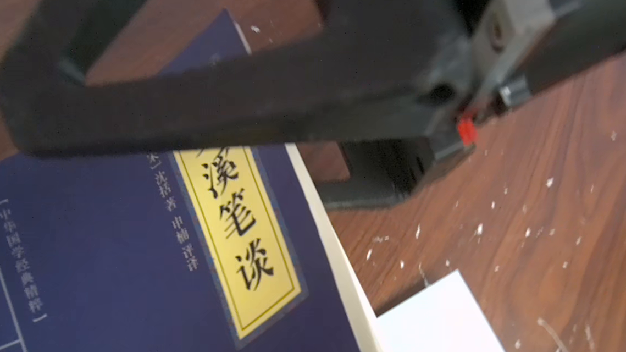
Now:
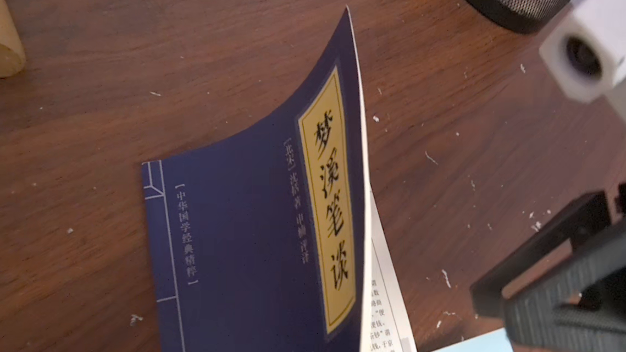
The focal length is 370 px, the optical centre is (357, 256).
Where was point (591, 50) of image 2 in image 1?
moved
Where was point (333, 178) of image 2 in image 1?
moved
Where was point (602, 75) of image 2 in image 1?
moved
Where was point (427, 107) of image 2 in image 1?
hidden
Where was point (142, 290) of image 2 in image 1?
out of view
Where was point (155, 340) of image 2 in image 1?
out of view
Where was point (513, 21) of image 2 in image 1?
out of view
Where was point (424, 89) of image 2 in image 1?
out of view
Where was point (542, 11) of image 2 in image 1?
out of view
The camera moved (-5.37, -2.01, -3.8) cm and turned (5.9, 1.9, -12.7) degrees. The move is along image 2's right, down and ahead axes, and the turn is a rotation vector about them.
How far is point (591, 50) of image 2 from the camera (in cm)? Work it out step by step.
Match in image 1: it moved, so can't triangulate
Depth by eye ≈ 13.9 cm
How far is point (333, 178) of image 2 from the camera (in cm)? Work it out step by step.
Match in image 1: it moved, so can't triangulate
Depth by eye ≈ 13.3 cm
